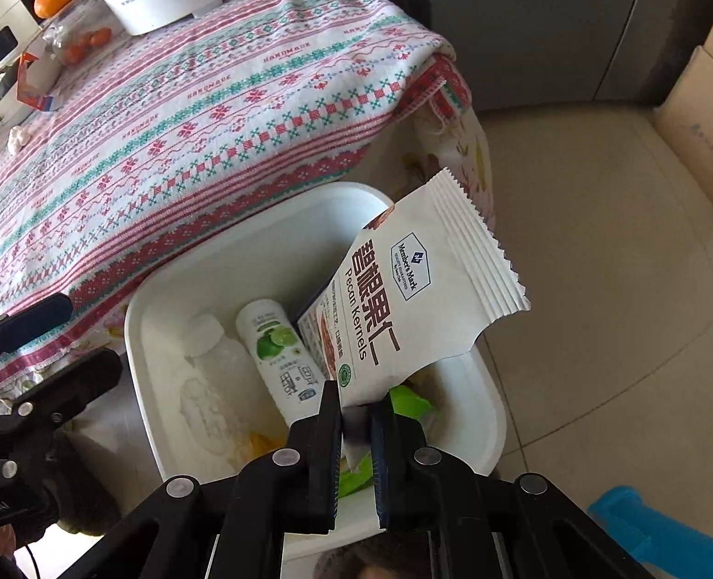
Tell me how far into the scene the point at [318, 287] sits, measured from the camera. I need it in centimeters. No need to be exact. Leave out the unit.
30

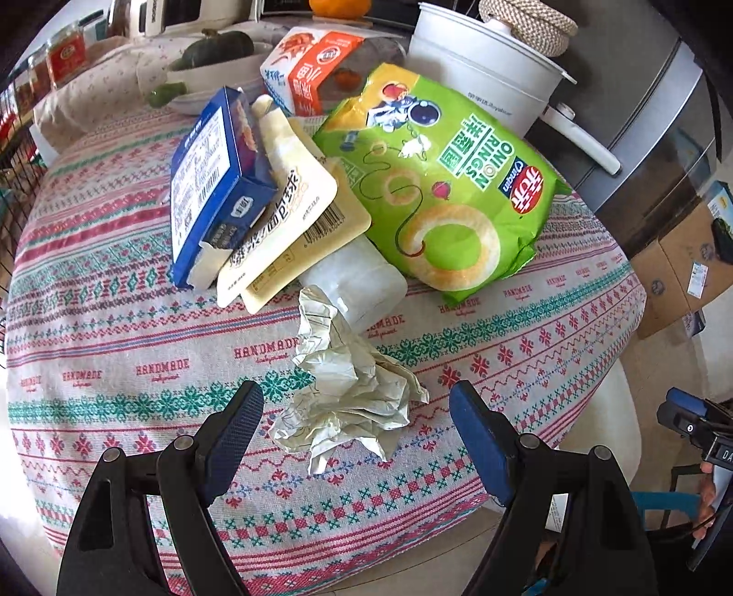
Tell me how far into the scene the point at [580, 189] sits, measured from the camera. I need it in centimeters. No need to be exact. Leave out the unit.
42

